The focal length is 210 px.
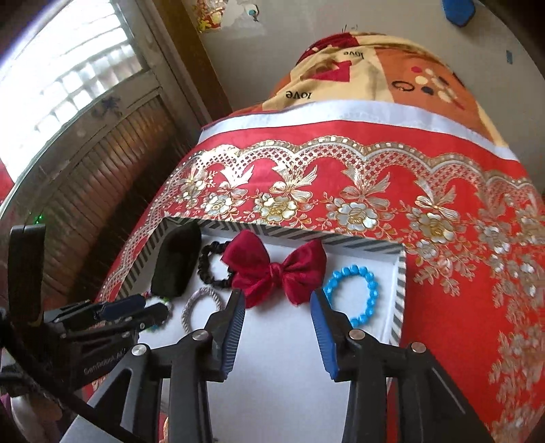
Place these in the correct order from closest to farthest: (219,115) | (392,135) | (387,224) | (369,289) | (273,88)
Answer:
1. (369,289)
2. (387,224)
3. (392,135)
4. (273,88)
5. (219,115)

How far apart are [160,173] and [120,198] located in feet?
0.51

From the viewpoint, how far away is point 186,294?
0.801 ft

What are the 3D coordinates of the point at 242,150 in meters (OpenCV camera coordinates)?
(-0.060, -0.170, 0.361)

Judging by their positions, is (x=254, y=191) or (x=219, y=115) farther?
(x=219, y=115)

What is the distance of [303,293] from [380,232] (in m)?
0.12

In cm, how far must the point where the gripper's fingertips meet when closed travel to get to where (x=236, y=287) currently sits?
9.4

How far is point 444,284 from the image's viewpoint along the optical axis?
165 millimetres

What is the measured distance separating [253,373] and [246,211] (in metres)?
0.22

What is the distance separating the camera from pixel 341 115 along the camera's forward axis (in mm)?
291

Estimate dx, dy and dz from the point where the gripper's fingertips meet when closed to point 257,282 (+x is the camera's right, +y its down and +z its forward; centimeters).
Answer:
(-1.8, 0.4, 7.6)

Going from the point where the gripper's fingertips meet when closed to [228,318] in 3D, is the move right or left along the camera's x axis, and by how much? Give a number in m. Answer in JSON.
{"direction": "left", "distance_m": 0.021}

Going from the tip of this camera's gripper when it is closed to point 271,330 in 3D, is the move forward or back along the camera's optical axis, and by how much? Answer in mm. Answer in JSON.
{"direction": "forward", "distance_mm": 66}

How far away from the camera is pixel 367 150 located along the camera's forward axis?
0.27 meters

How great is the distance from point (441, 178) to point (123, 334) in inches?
15.68

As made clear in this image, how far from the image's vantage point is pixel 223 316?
0.286 ft

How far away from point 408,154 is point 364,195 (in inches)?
4.03

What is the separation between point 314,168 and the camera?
0.30 metres

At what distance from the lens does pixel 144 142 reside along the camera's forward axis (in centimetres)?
47.1

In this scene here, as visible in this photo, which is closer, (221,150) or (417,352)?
(417,352)

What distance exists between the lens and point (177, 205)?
374 mm

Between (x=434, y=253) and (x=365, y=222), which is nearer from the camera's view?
(x=434, y=253)

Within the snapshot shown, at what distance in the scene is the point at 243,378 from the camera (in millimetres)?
172

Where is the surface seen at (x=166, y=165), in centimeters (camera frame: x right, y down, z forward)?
(-33.7, -24.0, 56.6)

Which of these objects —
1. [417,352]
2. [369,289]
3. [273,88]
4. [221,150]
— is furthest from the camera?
[273,88]

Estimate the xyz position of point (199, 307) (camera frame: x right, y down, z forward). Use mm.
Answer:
(-90, 77, 231)

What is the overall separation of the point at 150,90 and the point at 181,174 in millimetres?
327
